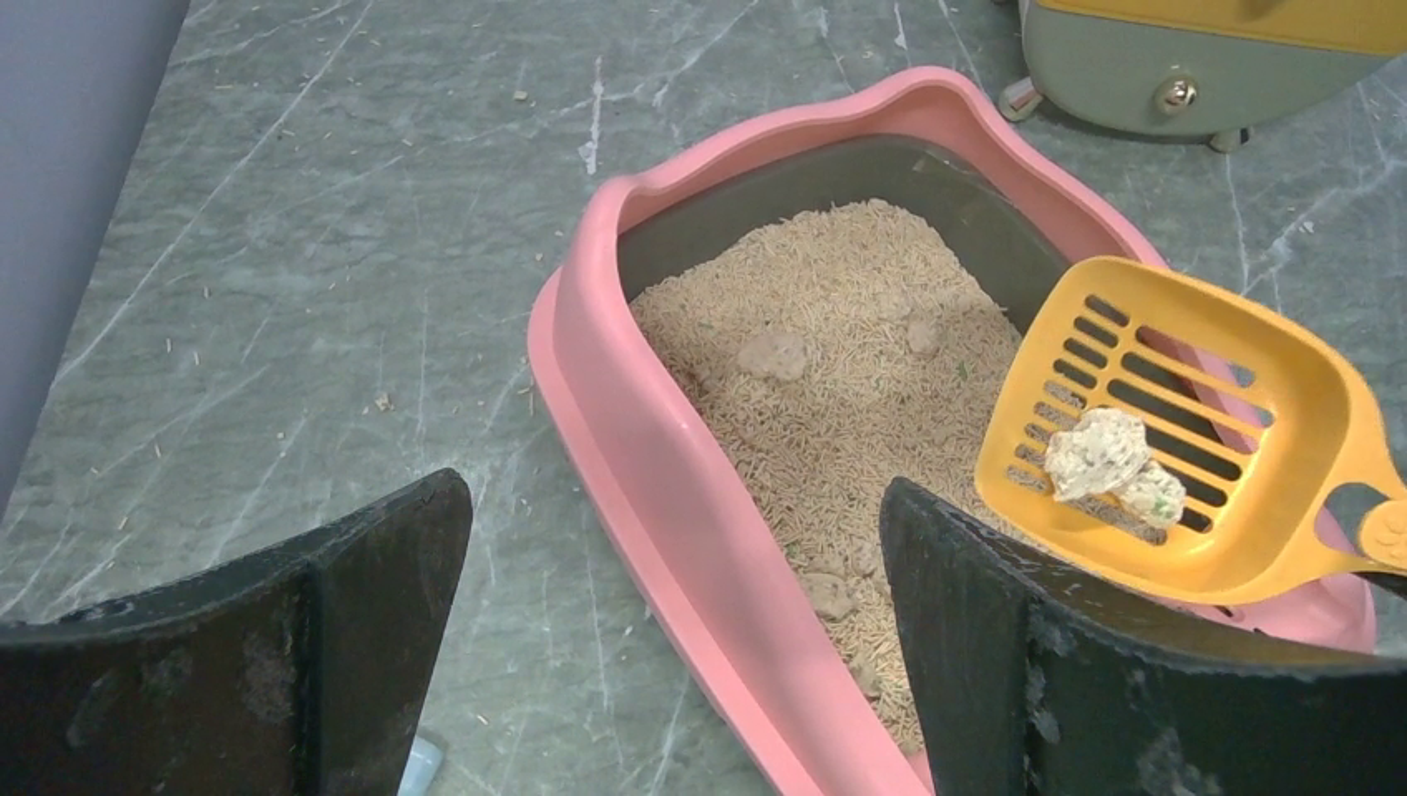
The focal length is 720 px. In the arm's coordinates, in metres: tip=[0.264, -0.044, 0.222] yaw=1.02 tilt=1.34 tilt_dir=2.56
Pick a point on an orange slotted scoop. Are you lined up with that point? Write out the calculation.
Orange slotted scoop: pixel (1243, 551)
Going straight down, the gripper lands at: (651, 608)
Gap right in the picture ≈ 0.203 m
Gap up in the picture ≈ 0.012 m
Picture right, in the arm's axes = (cos(yaw), sin(yaw)) = (cos(1.02), sin(1.02)) = (0.523, 0.852)
Picture up, in the arm's axes = (-sin(yaw), cos(yaw)) = (-0.852, 0.523)
Move = gap right × picture right + gap up × picture up = 0.203 × (0.523, 0.852) + 0.012 × (-0.852, 0.523) = (0.096, 0.179) m
New position = tip + move = (0.264, -0.044) + (0.096, 0.179) = (0.360, 0.135) m
Length of the move = √(0.096² + 0.179²) = 0.203 m
Lined up (within 0.02 m)? 0.203 ≥ 0.02, so no
